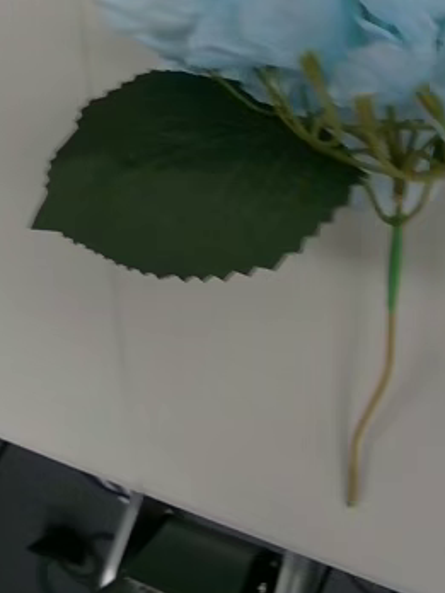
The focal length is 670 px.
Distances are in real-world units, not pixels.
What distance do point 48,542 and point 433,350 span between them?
2.047m

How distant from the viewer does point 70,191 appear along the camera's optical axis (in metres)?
0.205

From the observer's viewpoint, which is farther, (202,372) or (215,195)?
(202,372)

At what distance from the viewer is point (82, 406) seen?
437 millimetres

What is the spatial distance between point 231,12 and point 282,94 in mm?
34

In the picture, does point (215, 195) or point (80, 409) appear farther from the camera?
point (80, 409)

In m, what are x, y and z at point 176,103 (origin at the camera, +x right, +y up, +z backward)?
(-0.015, 0.063, -0.212)

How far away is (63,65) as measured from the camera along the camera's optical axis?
298mm

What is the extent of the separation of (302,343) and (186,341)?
0.214 feet

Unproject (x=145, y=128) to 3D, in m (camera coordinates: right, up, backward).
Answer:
(-0.024, 0.053, -0.206)

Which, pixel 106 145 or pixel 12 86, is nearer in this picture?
pixel 106 145

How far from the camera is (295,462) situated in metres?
0.385

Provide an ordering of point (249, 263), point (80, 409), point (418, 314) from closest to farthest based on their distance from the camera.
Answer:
point (249, 263)
point (418, 314)
point (80, 409)

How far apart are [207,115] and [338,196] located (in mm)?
52

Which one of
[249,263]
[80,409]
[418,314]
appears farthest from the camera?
[80,409]

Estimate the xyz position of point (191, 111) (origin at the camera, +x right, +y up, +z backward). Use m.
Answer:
(-0.010, 0.059, -0.209)

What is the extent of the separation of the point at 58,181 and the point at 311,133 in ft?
0.260

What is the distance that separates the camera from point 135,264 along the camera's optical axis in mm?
198

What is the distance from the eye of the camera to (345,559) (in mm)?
412

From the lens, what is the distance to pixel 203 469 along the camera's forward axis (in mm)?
420

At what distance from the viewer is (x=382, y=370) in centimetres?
32.7

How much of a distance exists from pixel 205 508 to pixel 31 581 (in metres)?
2.140

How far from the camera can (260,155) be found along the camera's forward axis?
194 mm
